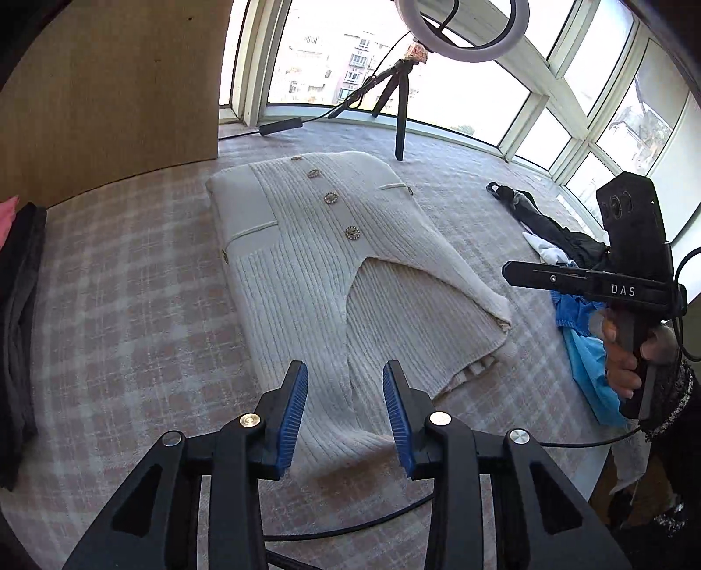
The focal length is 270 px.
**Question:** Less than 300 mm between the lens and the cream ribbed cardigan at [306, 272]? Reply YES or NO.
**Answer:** YES

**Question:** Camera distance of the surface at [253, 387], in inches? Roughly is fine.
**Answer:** 7 in from the camera.

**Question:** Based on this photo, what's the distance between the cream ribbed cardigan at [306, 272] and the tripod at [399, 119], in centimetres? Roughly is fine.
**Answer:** 35 cm

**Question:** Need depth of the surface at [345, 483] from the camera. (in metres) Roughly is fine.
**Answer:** Close to 0.15 m.

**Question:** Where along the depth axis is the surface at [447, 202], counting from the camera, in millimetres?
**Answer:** The surface at [447, 202] sits about 385 mm away.

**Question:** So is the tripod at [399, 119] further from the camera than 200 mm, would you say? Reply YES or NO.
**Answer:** YES

